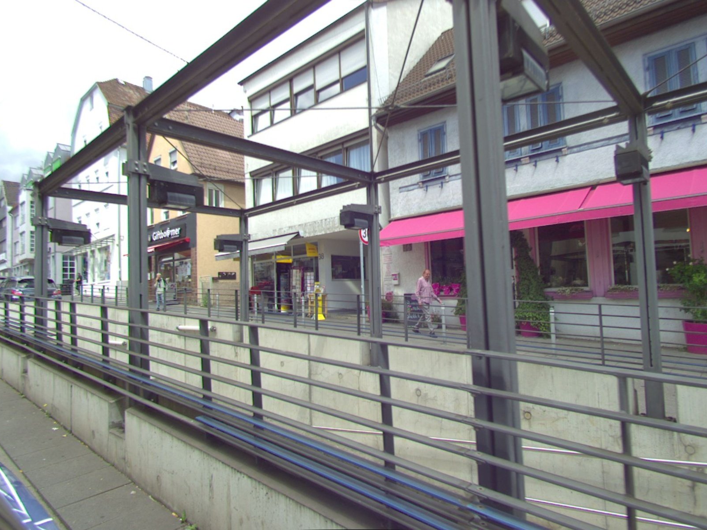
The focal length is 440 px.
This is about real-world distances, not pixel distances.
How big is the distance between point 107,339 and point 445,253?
1046cm

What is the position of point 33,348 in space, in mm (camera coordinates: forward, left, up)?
(5450, 3923, -999)

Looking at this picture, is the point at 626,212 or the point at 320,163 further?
the point at 626,212

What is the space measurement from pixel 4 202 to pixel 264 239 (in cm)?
5758

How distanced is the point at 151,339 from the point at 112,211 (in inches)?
980

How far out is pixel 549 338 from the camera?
1031 cm

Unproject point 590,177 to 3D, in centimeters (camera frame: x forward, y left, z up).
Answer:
(1038, -561, 202)

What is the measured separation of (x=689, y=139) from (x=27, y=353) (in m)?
12.1

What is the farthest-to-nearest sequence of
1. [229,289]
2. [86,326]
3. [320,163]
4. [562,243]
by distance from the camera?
[562,243], [86,326], [229,289], [320,163]

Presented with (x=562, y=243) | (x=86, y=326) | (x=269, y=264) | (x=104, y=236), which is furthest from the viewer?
(x=104, y=236)

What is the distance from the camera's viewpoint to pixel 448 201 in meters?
13.0

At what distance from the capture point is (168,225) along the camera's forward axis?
82.7ft

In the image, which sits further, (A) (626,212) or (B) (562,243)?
(B) (562,243)

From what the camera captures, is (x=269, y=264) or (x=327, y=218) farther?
(x=269, y=264)

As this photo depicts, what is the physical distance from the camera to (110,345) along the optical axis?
11.5 metres

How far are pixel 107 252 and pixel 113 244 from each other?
1705mm

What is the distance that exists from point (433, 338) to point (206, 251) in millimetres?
16102

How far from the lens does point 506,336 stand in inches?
425

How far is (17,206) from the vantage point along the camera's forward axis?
5055 cm

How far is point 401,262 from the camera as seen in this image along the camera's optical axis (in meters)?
14.1

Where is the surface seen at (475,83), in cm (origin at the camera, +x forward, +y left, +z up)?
(139, -39, 56)

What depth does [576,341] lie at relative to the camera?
10.1 meters

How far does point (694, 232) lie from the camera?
10441 mm
